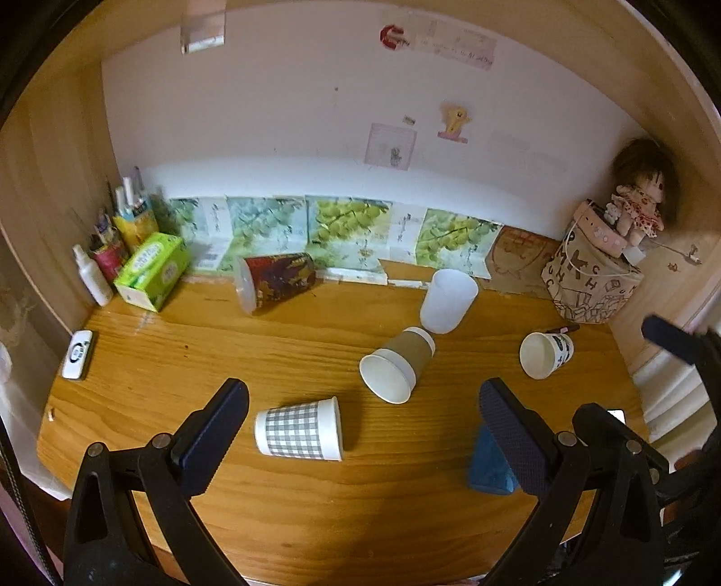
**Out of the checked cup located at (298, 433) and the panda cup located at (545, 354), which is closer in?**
the checked cup

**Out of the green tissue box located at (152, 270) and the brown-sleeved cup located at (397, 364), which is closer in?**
the brown-sleeved cup

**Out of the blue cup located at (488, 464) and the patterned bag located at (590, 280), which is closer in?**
the blue cup

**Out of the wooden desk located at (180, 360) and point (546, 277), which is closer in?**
the wooden desk located at (180, 360)

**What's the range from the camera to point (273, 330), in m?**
roughly 0.385m

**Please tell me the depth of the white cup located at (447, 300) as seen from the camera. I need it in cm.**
roughly 35.8cm

